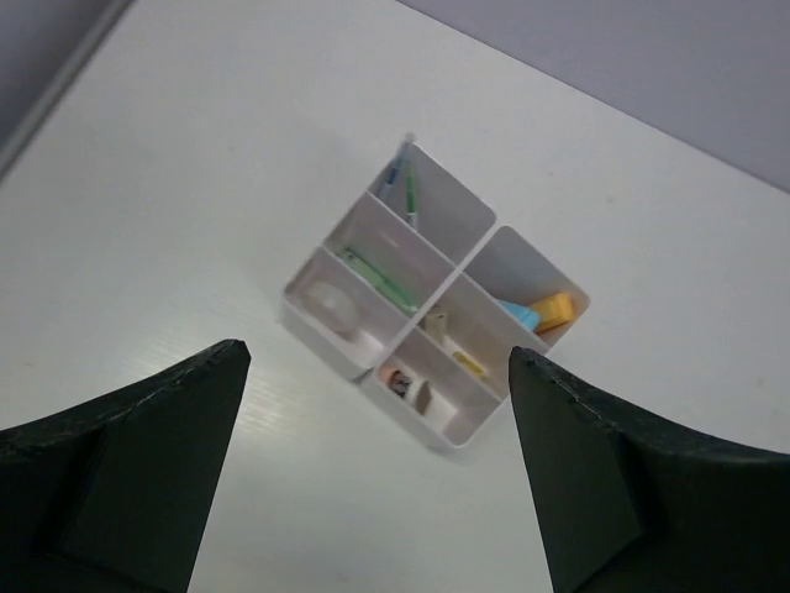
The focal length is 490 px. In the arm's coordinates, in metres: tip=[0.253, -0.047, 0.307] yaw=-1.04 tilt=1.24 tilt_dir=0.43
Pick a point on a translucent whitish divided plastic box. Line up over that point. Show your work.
Translucent whitish divided plastic box: pixel (464, 262)
Where the gripper would land: (292, 430)
Gap right in the picture ≈ 0.111 m
Gap up in the picture ≈ 0.120 m
Picture right, in the arm's axes = (cos(yaw), sin(yaw)) = (cos(-1.04), sin(-1.04)) = (0.506, -0.862)
Picture up, in the arm's axes = (-sin(yaw), cos(yaw)) = (0.862, 0.506)
Move = gap right × picture right + gap up × picture up = 0.111 × (0.506, -0.862) + 0.120 × (0.862, 0.506) = (0.160, -0.035) m
New position = tip + move = (0.253, -0.047) + (0.160, -0.035) = (0.413, -0.082) m
Distance to move = √(0.160² + (-0.035)²) = 0.164 m
Lined up before moving (within 0.02 m)? 0.164 ≥ 0.02, so no
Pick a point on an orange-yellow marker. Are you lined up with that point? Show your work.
Orange-yellow marker: pixel (556, 309)
Where the gripper would land: (292, 430)
Gap right in the picture ≈ 0.188 m
Gap up in the picture ≈ 0.089 m
Picture right, in the arm's axes = (cos(yaw), sin(yaw)) = (cos(-1.04), sin(-1.04)) = (0.506, -0.862)
Picture up, in the arm's axes = (-sin(yaw), cos(yaw)) = (0.862, 0.506)
Move = gap right × picture right + gap up × picture up = 0.188 × (0.506, -0.862) + 0.089 × (0.862, 0.506) = (0.172, -0.117) m
New position = tip + move = (0.253, -0.047) + (0.172, -0.117) = (0.425, -0.164) m
Distance to move = √(0.172² + (-0.117)²) = 0.208 m
Lined up (within 0.02 m)? 0.208 ≥ 0.02, so no
